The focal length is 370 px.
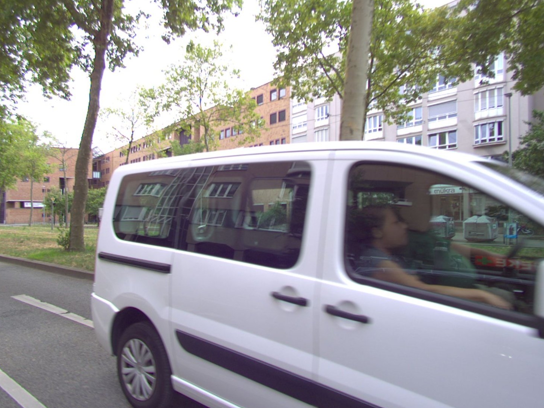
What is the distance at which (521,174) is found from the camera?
147 cm

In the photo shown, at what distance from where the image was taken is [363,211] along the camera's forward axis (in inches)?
69.2

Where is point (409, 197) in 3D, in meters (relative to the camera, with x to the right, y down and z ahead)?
(1.15, -0.05, 3.26)

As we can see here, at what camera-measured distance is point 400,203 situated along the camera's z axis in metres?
3.15

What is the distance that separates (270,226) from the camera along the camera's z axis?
2102 mm

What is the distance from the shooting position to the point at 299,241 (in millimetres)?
3738

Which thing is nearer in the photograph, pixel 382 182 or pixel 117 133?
pixel 382 182

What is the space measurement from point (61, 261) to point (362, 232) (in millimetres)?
10809

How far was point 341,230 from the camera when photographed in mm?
1754

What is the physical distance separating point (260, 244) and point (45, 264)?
28.4 feet

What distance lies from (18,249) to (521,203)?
17077mm

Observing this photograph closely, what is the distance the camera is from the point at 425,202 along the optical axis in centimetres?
316

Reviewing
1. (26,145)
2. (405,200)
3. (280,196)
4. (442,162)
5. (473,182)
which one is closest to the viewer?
(473,182)

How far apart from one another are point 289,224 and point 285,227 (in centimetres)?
9

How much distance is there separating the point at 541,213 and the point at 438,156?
0.41 metres

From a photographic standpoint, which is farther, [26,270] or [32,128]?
[32,128]

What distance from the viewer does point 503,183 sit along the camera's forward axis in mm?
1463

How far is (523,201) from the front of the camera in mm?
1429

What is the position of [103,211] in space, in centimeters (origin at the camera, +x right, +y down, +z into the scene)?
(-147, 6, 314)

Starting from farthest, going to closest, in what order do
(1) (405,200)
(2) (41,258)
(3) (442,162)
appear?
(2) (41,258)
(1) (405,200)
(3) (442,162)

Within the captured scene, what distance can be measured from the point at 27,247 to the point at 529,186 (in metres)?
18.3

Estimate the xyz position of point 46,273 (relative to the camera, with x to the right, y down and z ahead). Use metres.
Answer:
(-5.96, 1.79, 9.43)
